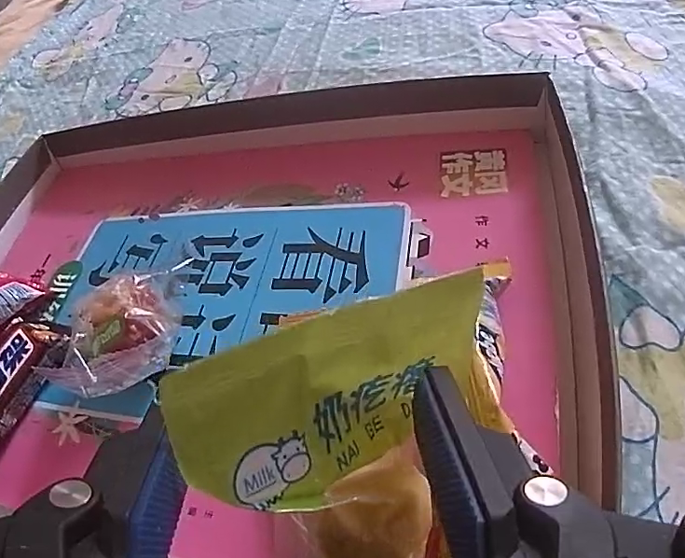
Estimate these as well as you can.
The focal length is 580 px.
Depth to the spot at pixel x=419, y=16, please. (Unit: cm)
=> The spot at pixel x=419, y=16 lies at roughly 35.5 centimeters from the camera.
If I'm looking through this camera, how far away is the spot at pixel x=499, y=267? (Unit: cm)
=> Looking through the camera, the spot at pixel x=499, y=267 is about 20.5 centimeters away.
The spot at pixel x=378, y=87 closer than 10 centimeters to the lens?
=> no
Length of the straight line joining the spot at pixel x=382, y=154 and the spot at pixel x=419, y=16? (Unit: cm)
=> Going straight from the spot at pixel x=382, y=154 to the spot at pixel x=419, y=16 covers 14.9 centimeters.
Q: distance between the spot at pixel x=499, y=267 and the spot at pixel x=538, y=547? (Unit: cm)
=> The spot at pixel x=538, y=547 lies at a distance from the spot at pixel x=499, y=267 of about 14.2 centimeters.
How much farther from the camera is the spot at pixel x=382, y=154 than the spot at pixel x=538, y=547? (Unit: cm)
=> From the camera, the spot at pixel x=382, y=154 is more distant than the spot at pixel x=538, y=547 by 19.5 centimeters.
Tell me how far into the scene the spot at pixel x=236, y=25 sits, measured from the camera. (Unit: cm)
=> From the lens, the spot at pixel x=236, y=25 is about 40.8 centimeters away.
